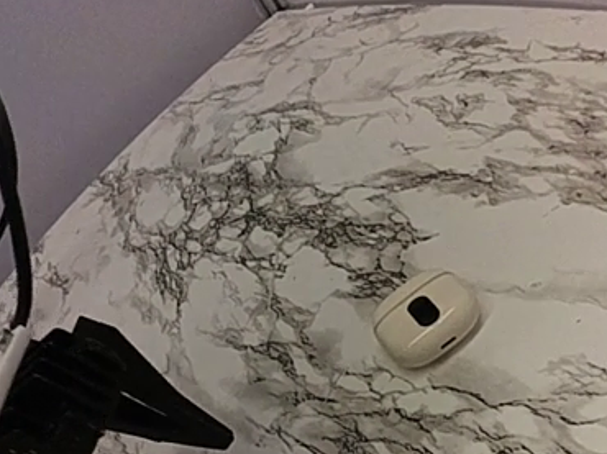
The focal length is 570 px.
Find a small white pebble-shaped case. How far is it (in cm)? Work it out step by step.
Location: (430, 313)
Edges: (385, 347), (467, 288)
Span in pixels = sqrt((467 - 385)^2 + (347 - 288)^2) = 101 px
Real span: about 5.2 cm
Distance from the camera = focal length * real span / span in pixels = 570 * 5.2 / 101 = 29.3 cm
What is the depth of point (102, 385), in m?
0.145
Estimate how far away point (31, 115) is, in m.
0.641
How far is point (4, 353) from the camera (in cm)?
13.6
